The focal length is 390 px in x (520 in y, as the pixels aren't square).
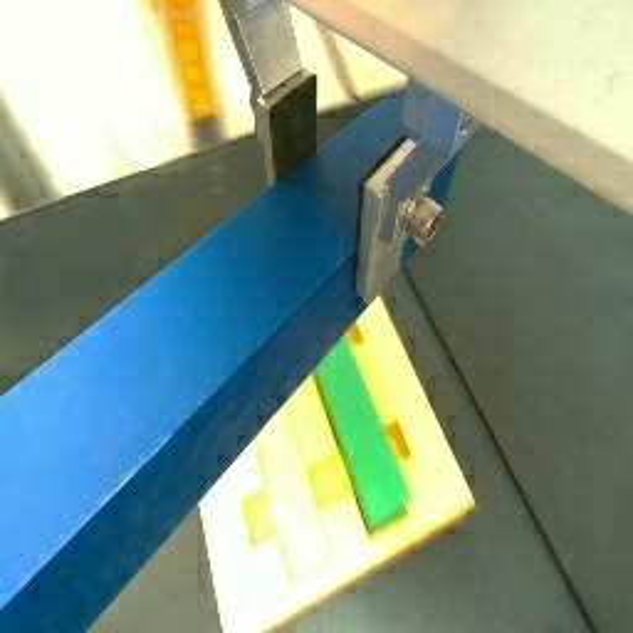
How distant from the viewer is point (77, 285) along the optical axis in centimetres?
43.0

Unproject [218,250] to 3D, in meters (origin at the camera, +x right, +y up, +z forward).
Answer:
(-0.030, 0.016, 0.129)

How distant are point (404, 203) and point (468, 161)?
0.398 meters

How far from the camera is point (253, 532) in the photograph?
1.097ft

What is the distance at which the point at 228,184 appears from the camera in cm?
45.4

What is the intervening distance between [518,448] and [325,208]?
0.356m

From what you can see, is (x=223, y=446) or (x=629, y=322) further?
(x=629, y=322)

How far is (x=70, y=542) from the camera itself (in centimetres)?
8.5

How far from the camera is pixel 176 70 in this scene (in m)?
0.423

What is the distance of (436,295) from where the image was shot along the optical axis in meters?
0.480

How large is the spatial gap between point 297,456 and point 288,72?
279 mm

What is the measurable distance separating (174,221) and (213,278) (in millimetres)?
345

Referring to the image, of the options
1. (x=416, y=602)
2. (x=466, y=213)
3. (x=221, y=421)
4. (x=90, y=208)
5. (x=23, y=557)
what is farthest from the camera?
(x=466, y=213)

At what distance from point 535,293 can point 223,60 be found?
0.387 meters

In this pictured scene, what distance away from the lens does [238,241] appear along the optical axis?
0.132 meters

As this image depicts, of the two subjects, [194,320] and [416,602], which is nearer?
[194,320]

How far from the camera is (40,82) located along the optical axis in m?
0.422

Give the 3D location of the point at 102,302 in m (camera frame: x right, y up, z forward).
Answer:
(-0.236, 0.011, 0.438)

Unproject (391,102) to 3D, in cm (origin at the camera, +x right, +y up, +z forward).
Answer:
(3.9, 7.5, 18.1)

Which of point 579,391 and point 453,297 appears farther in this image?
point 453,297

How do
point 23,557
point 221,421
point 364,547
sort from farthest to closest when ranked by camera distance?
point 364,547
point 221,421
point 23,557

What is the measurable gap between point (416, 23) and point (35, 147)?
508mm

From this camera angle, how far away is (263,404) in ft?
0.420
